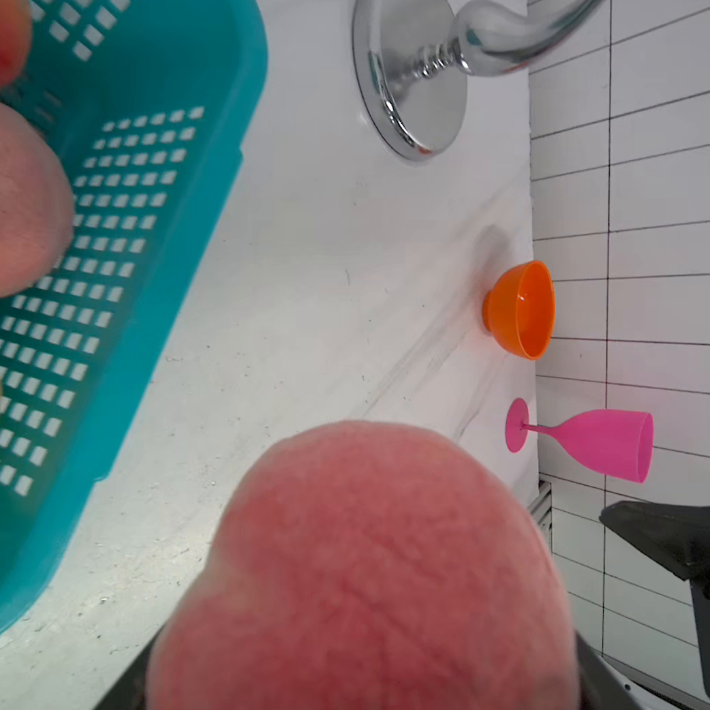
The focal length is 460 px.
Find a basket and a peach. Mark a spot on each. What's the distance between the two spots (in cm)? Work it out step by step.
Basket: at (137, 90), depth ≈ 22.3 cm
Peach: at (368, 635), depth ≈ 6.1 cm
Difference across the image ≈ 19.5 cm
Depth difference = 22.3 - 6.1 = 16.2 cm
Distance = sqrt(difference across the image^2 + depth difference^2) = sqrt(19.5^2 + 16.2^2) = 25.4 cm
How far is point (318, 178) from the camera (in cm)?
36.8
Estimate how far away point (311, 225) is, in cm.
36.6
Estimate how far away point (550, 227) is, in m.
0.669
